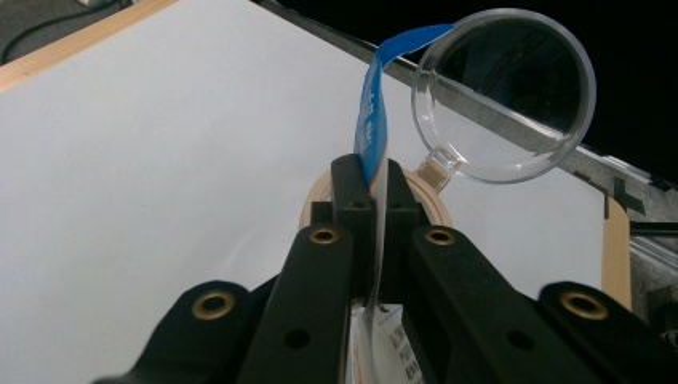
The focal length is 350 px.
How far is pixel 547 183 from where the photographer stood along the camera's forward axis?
357 millimetres

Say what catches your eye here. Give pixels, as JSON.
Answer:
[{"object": "clear stemmed plastic glass", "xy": [504, 95]}]

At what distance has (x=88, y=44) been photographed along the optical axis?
0.33 m

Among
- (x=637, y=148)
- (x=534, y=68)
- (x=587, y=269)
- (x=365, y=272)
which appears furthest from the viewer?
(x=637, y=148)

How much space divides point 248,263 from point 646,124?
126.4cm

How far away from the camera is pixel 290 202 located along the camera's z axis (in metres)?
0.28

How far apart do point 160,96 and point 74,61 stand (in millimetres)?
83

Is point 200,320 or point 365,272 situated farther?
point 365,272

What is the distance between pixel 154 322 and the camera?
0.693 ft

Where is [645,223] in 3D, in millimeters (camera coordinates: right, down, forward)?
(1042, 107, 1171)

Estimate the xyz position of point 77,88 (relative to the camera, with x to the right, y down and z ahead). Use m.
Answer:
(-0.221, -0.087, 0.290)

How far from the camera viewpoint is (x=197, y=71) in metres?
0.33

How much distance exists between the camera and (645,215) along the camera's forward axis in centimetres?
130.9

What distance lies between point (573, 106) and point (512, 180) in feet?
0.13

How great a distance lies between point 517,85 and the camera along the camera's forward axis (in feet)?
0.54

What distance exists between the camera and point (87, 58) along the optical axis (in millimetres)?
310

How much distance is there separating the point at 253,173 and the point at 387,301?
0.22 meters

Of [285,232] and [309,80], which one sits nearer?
[285,232]
